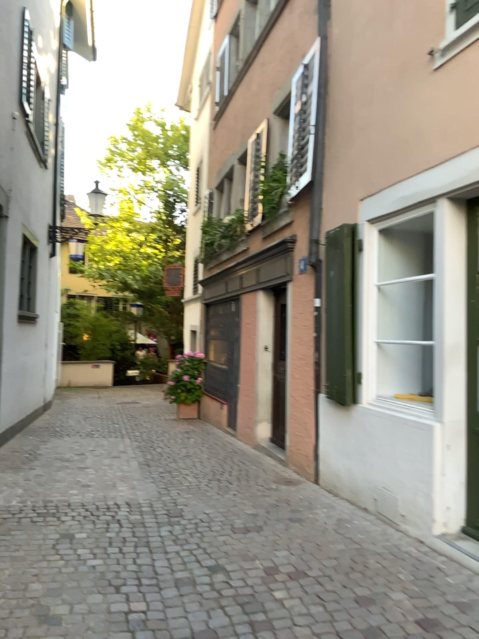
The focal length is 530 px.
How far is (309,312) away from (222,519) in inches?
79.6

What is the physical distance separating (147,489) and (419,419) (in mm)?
2467

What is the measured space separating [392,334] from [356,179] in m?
1.33

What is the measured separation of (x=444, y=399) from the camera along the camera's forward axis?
347cm

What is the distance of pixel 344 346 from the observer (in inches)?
180

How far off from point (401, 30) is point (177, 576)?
406 centimetres

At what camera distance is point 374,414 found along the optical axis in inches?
163

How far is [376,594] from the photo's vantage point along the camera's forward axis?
278cm

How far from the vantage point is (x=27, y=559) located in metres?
3.16

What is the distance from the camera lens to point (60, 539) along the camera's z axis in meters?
3.49

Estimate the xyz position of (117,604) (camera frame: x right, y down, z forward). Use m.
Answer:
(-0.61, 1.46, 2.65)

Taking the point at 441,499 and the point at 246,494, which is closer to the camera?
the point at 441,499

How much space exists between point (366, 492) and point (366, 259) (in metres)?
1.85

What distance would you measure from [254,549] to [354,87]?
3767 mm

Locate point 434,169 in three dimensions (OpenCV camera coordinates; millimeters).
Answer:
(1306, -953, 3541)

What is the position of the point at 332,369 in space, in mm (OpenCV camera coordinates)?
(830, 506, 4715)

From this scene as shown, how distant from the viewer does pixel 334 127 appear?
15.8 feet

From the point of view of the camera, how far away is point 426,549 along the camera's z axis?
11.0ft

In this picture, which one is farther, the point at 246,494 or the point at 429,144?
the point at 246,494

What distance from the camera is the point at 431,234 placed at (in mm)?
4195
